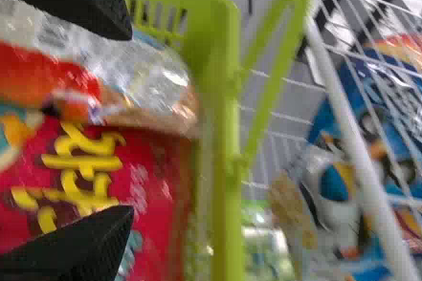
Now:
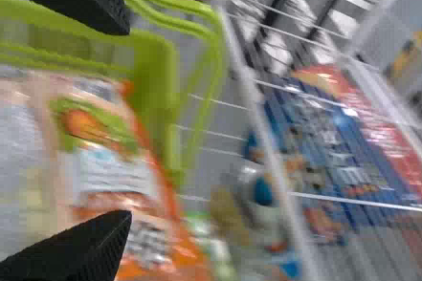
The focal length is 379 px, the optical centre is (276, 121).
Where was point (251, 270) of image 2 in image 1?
[316, 275]
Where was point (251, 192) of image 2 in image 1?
[317, 183]
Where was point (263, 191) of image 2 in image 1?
[331, 183]
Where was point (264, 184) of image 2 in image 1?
[332, 175]
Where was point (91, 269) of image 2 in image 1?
on the gripper
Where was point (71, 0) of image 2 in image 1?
on the gripper
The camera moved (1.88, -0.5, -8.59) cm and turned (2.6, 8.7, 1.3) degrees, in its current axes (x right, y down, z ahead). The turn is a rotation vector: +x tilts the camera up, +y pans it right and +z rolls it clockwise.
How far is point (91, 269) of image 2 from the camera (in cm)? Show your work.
Same point in image 1: it moves with the camera, so can't triangulate
Depth ≈ 13.0 cm
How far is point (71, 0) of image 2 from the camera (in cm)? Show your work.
Same point in image 1: it moves with the camera, so can't triangulate
Depth ≈ 12.7 cm
